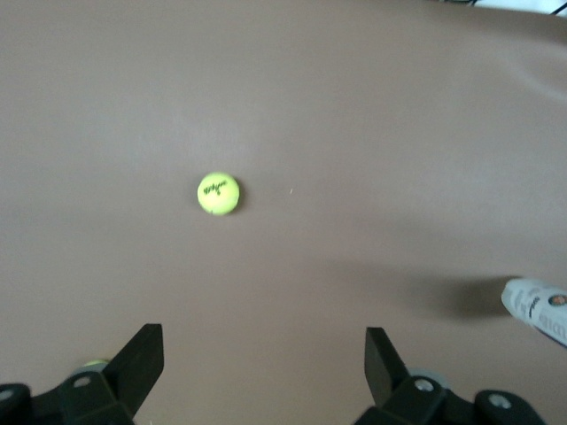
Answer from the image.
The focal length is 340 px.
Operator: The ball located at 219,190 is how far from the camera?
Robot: Approximately 55.7 centimeters.
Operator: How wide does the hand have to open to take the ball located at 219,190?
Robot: It's about 6.7 centimeters across.
